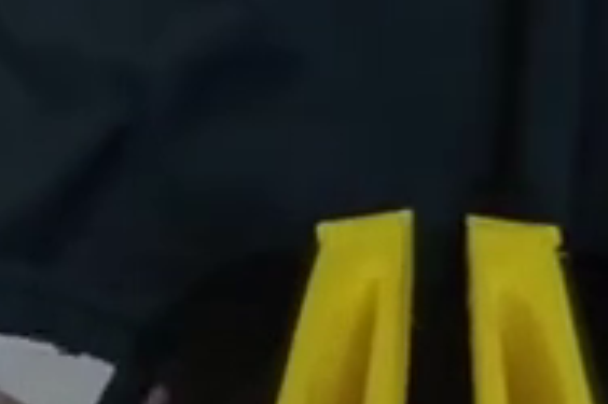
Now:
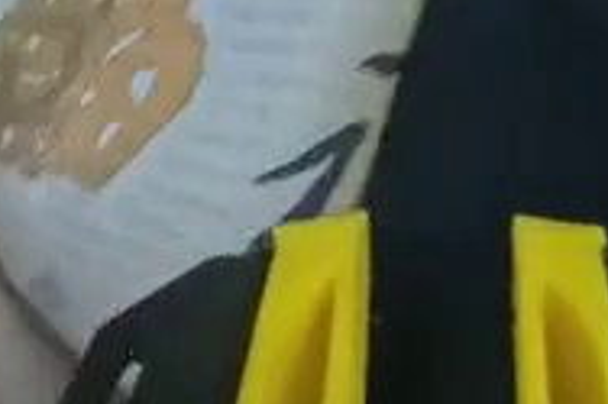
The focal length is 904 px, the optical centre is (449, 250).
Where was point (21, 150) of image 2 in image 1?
out of view
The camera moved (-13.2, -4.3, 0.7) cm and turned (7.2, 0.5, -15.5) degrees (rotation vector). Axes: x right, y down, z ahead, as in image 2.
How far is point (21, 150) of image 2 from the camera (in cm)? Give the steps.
Same point in image 1: out of view, so can't triangulate
Depth: about 42.2 cm
